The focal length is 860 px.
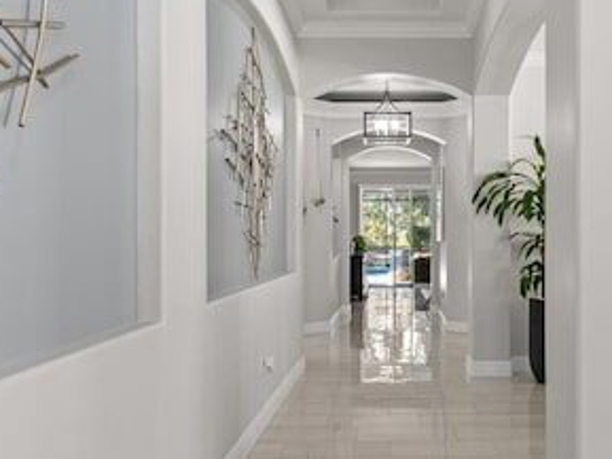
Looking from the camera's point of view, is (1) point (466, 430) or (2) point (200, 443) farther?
(1) point (466, 430)

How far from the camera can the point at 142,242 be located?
304 cm

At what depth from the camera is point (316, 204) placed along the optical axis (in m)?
11.0

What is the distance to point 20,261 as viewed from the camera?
2.13m

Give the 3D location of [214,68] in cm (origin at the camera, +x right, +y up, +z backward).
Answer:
(-45, 82, -450)

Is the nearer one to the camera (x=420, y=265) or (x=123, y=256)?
(x=123, y=256)

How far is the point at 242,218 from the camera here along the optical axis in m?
5.11

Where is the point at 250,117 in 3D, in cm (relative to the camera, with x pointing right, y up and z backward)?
(-33, 68, -536)

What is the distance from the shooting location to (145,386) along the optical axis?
113 inches

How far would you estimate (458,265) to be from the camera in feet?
34.7

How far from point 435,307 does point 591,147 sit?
33.9ft

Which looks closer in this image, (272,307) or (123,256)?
(123,256)

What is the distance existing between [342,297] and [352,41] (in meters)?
6.50

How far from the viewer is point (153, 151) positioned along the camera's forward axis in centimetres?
307

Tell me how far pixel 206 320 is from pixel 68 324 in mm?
1384

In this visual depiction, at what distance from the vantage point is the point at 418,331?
35.8 ft

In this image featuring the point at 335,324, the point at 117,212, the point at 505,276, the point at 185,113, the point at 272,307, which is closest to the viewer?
the point at 117,212

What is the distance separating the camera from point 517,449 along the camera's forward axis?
4.72 m

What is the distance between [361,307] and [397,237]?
4.58 metres

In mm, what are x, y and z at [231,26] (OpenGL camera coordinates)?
(-403, 1134, -4934)

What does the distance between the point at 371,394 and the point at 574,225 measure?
3.71 metres

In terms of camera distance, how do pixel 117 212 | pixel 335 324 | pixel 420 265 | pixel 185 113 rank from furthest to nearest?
pixel 420 265 > pixel 335 324 > pixel 185 113 > pixel 117 212

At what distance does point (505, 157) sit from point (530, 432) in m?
2.99
